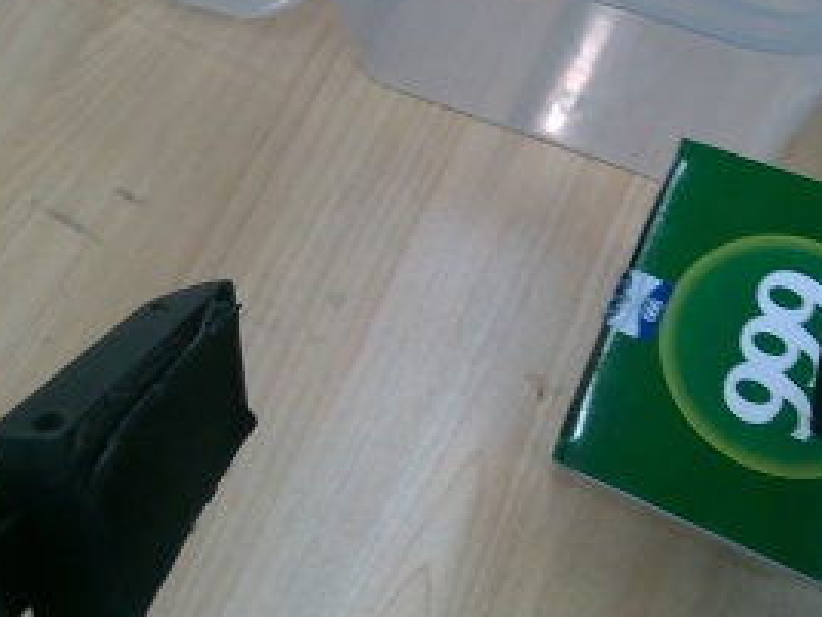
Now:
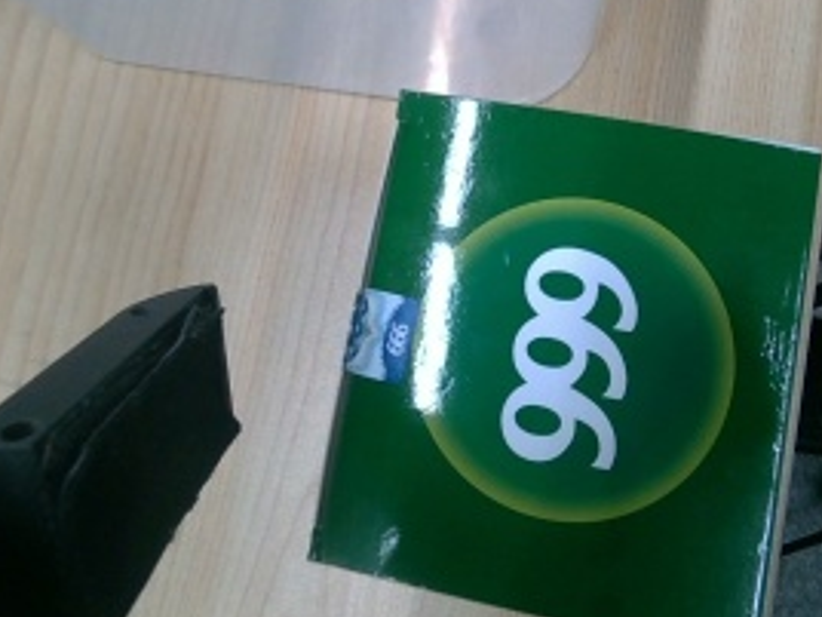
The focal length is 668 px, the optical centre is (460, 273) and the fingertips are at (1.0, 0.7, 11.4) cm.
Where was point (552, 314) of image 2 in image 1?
[775, 316]
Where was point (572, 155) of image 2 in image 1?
[806, 208]
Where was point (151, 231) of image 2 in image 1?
[384, 220]
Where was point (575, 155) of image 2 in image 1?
[808, 208]
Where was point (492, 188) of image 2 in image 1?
[741, 218]
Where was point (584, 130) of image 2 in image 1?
[817, 193]
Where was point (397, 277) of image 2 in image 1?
[659, 266]
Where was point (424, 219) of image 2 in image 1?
[686, 229]
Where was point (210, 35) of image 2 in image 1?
[469, 77]
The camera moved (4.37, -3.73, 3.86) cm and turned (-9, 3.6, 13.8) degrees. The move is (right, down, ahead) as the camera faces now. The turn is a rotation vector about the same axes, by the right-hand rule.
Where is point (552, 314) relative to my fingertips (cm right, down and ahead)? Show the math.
Match in image 1: (775, 316)
Lens distortion: small
Without the rotation = (775, 316) rotated by (9, -3.6, -13.8) degrees = (717, 142)
Disparity in y = 142 - 314 = -172 px
Pixels from centre = 142 - 273 = -131 px
Depth = (focal length * move down - pixels from centre * move ahead) / disparity = (668 * (-3.73) - (-131) * 3.86) / (-172) = (-2491.64 - (-505.66)) / (-172) = -1985.98 / (-172) = 11.5 cm
Right of the camera = (x - centre x) * depth / focal length = (552 - 460) * 11.5 / 668 = 1.6 cm
Down from the camera = (y - centre y) * depth / focal length = (314 - 273) * 11.5 / 668 = 0.7 cm
From the fingertips = (right, down, depth) - fingertips = (1.6, 0.7, 11.5) - (1.0, 0.7, 11.4) = (0.6, 0.0, 0.1) cm
Would closing now pinch that exact spot? yes
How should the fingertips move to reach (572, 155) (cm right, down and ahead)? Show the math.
Match in image 1: (806, 208)
Lens distortion: small
Without the rotation = (806, 208) rotated by (9, -3.6, -13.8) degrees = (728, 27)
Disparity in x = 728 - 572 = 156 px
Pixels from centre = 728 - 460 = 268 px
Depth = (focal length * move right - pixels from centre * move ahead) / disparity = (668 * 4.37 - 268 * 3.86) / 156 = (2919.16 - 1034.48) / 156 = 1884.68 / 156 = 12.1 cm
Right of the camera = (x - centre x) * depth / focal length = (572 - 460) * 12.1 / 668 = 2.0 cm
Down from the camera = (y - centre y) * depth / focal length = (155 - 273) * 12.1 / 668 = -2.1 cm
From the fingertips = (right, down, depth) - fingertips = (2.0, -2.1, 12.1) - (1.0, 0.7, 11.4) = (1.0, -2.8, 0.7) cm
Would closing now pinch that exact spot? no
